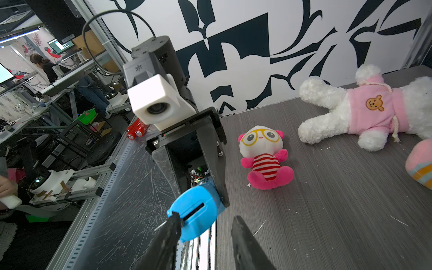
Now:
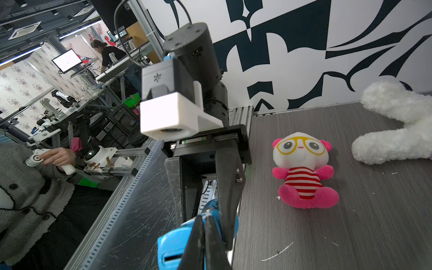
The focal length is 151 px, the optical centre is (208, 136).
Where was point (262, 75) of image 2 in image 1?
[221, 80]
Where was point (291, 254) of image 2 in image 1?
[265, 230]
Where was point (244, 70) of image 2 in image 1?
[205, 76]
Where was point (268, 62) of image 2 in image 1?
[225, 68]
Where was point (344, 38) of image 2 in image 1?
[281, 47]
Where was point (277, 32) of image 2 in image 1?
[230, 42]
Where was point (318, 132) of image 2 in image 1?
[273, 124]
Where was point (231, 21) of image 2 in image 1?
[189, 31]
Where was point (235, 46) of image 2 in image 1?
[195, 55]
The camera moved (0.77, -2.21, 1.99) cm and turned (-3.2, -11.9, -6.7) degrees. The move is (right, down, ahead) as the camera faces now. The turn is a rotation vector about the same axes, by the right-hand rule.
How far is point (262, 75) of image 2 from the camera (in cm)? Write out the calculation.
Match in image 1: (221, 80)
Lens distortion: small
Corrected for the turn = (221, 80) rotated by (3.2, 11.9, 6.7) degrees = (262, 71)
Disparity in y = 71 - 75 = -4 px, too small to triangulate
Depth ~ 59.6 cm
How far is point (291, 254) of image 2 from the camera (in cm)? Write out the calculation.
Match in image 1: (265, 230)
Lens distortion: small, but non-square pixels can throw off triangulation
Depth ~ 32.0 cm
